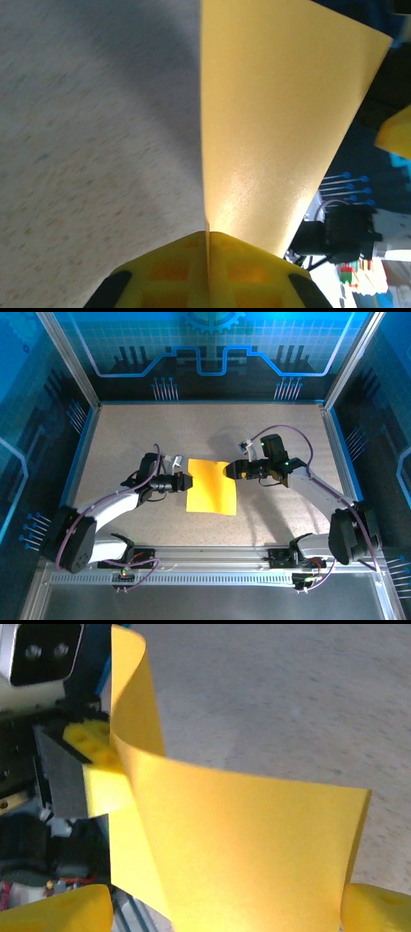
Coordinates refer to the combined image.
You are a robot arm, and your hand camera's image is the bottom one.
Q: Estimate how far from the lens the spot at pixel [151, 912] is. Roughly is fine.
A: 40 cm
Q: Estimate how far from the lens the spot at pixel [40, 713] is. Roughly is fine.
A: 21 cm
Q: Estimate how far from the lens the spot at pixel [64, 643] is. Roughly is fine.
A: 19 cm
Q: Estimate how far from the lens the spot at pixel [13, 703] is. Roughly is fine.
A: 21 cm
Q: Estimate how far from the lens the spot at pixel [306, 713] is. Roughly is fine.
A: 29 cm
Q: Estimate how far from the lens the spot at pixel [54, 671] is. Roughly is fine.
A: 20 cm
